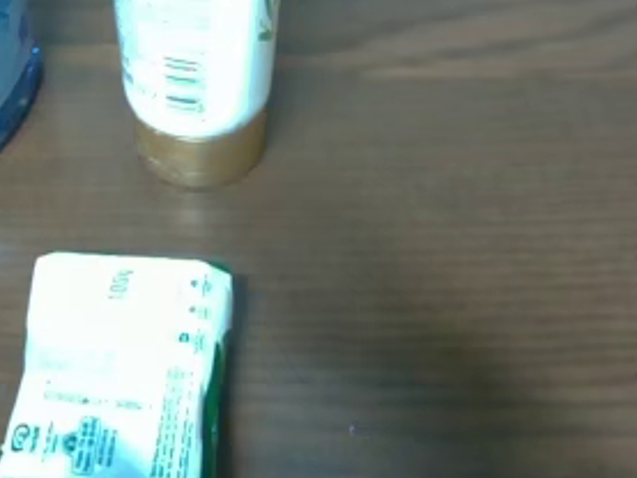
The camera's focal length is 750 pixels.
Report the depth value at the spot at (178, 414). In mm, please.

Estimated at 179 mm.

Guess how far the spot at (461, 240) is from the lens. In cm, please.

The spot at (461, 240) sits about 25.9 cm away.

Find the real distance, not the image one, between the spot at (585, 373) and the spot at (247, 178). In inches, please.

Looks like 4.9 in.

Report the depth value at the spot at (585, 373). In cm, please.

It's about 23.4 cm away.

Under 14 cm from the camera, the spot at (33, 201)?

no

